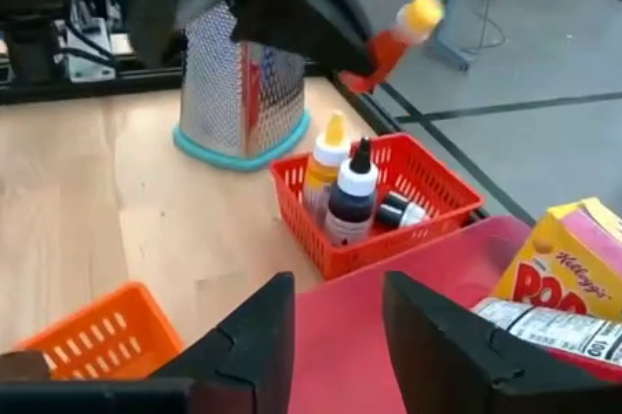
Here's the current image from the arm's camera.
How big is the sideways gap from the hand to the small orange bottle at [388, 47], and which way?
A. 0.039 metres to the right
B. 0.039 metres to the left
A. 0.039 metres to the right
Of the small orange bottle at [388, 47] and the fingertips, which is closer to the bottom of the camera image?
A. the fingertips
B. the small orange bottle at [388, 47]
A. the fingertips
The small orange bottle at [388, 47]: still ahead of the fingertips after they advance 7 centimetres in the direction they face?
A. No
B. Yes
B. Yes
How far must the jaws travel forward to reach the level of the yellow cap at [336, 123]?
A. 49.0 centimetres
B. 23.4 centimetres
B. 23.4 centimetres
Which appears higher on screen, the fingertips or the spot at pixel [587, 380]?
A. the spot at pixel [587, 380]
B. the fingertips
B. the fingertips
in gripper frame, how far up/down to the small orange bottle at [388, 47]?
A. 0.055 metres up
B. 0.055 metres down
A. 0.055 metres up
